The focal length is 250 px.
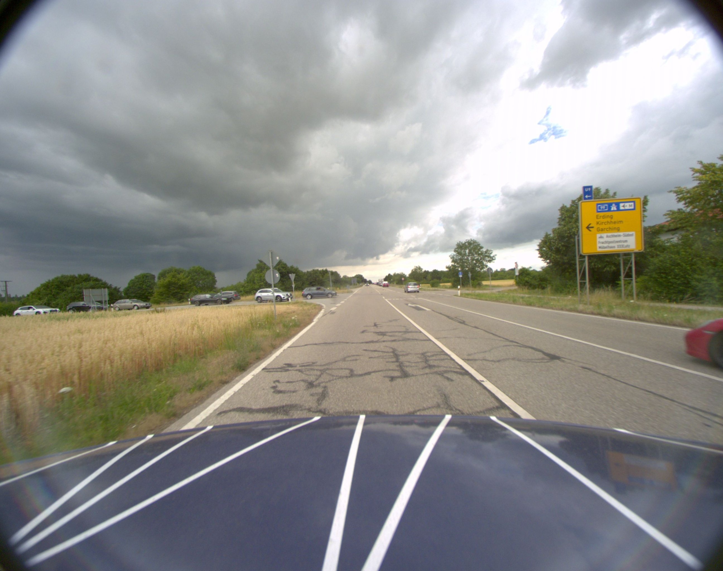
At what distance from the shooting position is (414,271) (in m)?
78.3

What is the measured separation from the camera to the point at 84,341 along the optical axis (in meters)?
5.35

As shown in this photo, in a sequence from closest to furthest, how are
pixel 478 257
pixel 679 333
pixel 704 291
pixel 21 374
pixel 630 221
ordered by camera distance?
pixel 21 374
pixel 679 333
pixel 630 221
pixel 704 291
pixel 478 257

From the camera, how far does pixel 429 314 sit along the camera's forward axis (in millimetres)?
12049

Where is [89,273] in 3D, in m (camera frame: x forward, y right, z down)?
(57.06, -61.36, -3.43)

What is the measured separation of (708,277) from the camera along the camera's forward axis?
12.2m

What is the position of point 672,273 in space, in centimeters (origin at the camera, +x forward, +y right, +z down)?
(1301, 1584, -77)

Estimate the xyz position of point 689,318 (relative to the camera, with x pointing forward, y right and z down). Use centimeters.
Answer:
(758, 975, 91)

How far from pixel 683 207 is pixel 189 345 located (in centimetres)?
2390

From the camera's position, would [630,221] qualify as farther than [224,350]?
Yes

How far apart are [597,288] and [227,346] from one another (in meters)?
26.6

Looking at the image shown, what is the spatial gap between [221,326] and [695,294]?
69.7ft

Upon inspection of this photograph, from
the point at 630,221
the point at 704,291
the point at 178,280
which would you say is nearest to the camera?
the point at 630,221

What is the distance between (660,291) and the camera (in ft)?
44.5

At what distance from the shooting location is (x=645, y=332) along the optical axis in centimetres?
694

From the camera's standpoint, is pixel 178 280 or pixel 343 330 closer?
pixel 343 330

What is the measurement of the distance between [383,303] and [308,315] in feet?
24.2

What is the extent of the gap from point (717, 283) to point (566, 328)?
1104 centimetres

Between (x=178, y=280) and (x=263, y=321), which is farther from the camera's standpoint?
(x=178, y=280)

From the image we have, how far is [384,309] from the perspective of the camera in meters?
14.9

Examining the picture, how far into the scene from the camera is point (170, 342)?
5.83 metres

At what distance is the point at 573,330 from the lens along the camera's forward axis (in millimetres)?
7501

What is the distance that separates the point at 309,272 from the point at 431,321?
6268 centimetres
